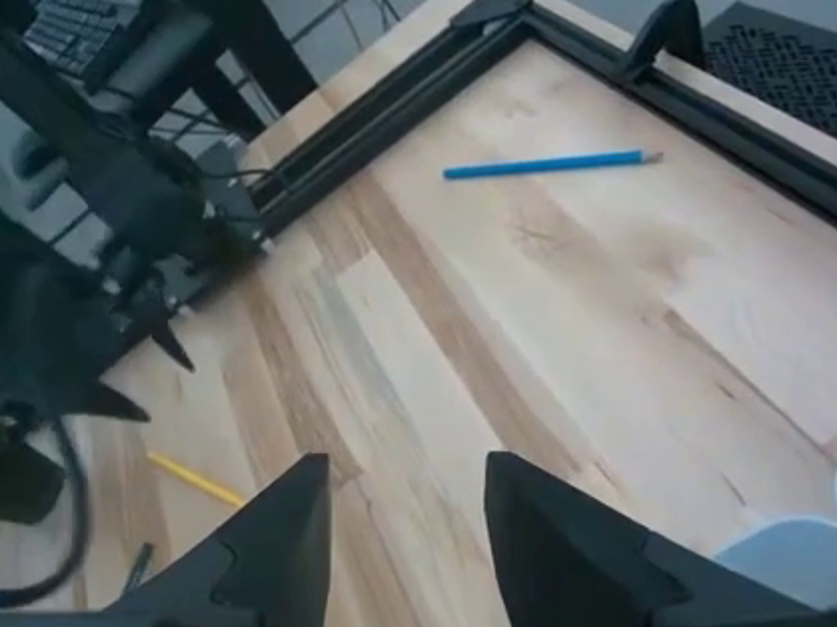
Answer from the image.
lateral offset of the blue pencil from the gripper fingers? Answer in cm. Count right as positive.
19.5
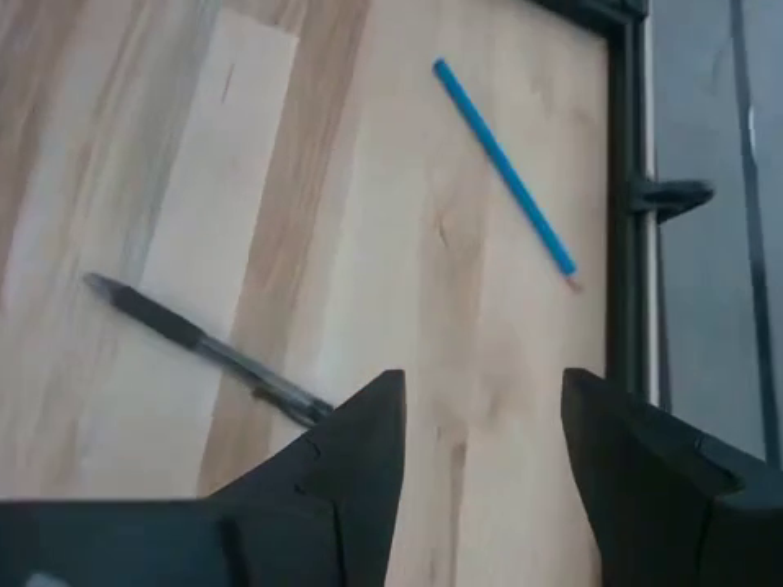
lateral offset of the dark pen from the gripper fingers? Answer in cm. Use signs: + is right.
-7.6
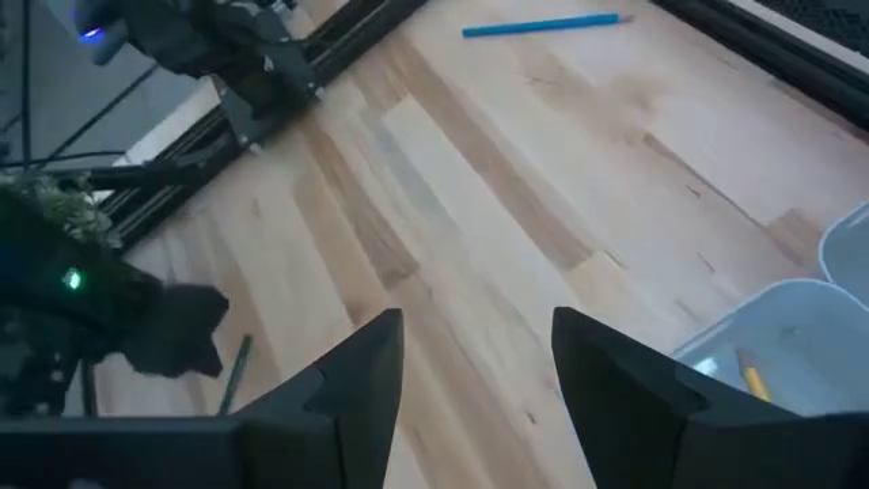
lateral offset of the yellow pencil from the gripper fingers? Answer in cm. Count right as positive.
19.1
